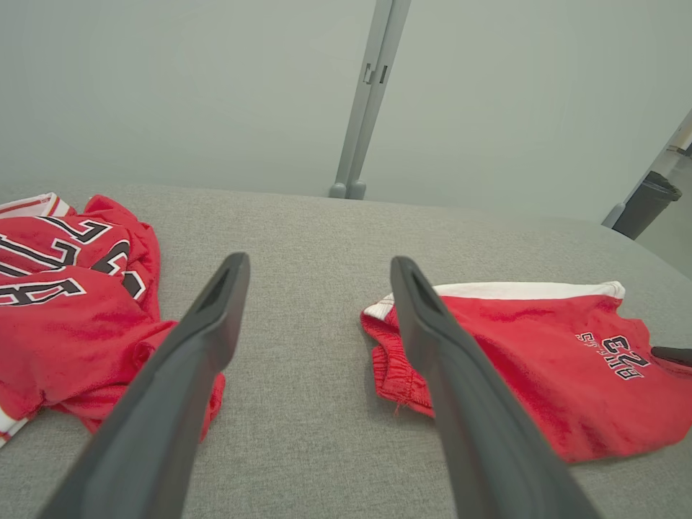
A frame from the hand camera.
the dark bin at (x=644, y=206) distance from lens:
118.9cm.
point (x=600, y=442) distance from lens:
25.9cm.
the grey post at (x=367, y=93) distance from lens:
70.3cm.
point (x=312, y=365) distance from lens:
26.2cm.
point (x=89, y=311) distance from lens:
20.0cm.
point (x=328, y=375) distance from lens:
26.0cm.
